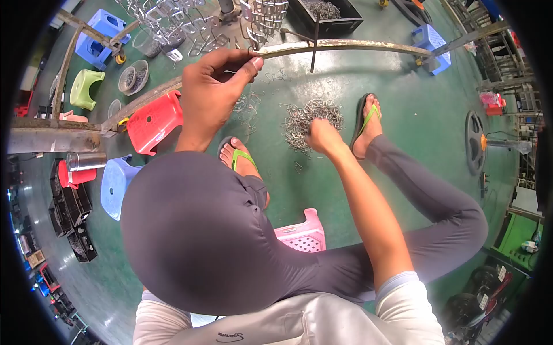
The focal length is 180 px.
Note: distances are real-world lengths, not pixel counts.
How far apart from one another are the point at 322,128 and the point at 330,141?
4.7cm

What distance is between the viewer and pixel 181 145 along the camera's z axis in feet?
0.67

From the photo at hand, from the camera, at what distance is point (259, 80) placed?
576 millimetres

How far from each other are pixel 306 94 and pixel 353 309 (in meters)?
0.64

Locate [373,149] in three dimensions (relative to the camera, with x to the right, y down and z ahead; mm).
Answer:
(313, -72, 525)

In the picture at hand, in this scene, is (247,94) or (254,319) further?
(247,94)

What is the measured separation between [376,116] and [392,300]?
57.8 cm

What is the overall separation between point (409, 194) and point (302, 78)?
529 mm

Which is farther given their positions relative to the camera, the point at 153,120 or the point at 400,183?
the point at 153,120

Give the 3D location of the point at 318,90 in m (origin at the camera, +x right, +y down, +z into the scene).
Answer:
(0.146, -0.300, 0.599)

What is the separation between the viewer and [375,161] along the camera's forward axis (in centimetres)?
53.3

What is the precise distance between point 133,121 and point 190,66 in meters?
0.54

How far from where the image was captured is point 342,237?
69.6cm

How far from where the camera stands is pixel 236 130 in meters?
0.59

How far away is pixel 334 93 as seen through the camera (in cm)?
60.7

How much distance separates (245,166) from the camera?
1.804 feet

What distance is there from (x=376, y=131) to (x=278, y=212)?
1.500 ft

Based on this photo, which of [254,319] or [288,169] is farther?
[288,169]

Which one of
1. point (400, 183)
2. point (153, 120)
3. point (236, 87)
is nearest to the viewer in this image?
point (236, 87)

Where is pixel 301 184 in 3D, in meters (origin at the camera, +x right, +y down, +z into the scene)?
(0.079, 0.049, 0.636)

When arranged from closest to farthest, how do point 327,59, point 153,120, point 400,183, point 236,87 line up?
point 236,87 < point 400,183 < point 153,120 < point 327,59

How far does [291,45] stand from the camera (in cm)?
41.9

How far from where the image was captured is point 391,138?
0.64 metres
